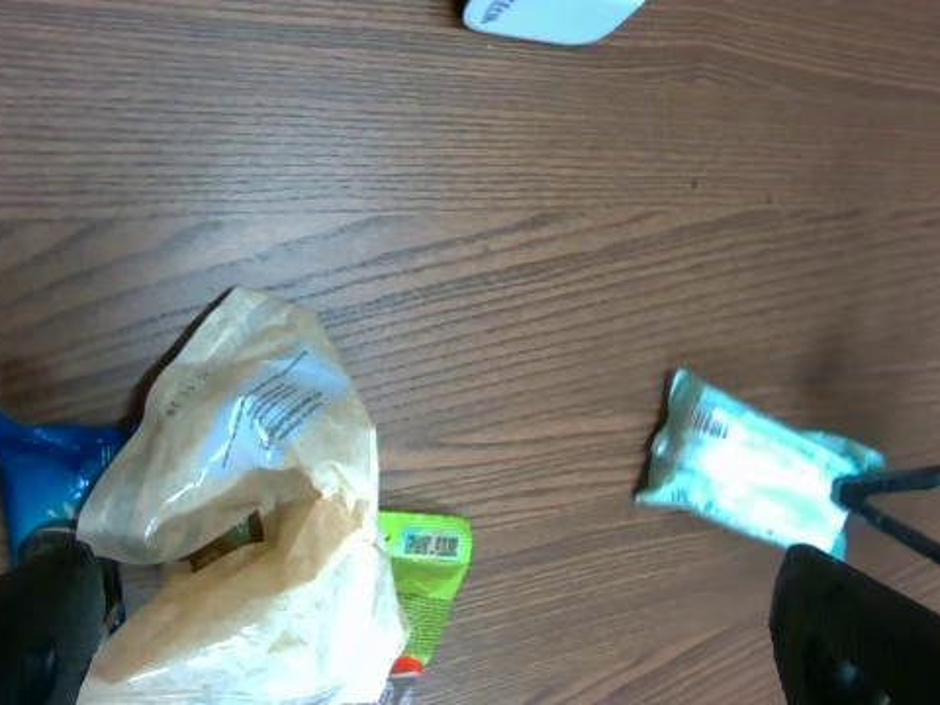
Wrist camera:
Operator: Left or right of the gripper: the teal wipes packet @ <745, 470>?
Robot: I'm going with right.
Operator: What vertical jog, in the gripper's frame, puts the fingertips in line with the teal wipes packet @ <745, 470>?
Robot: Shift 157 mm down.
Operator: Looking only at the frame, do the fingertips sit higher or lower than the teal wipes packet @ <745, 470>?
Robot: The fingertips are lower in the frame.
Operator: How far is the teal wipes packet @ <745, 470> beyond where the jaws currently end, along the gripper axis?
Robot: Estimated 239 mm.
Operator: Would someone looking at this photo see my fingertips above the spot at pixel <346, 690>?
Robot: Yes.
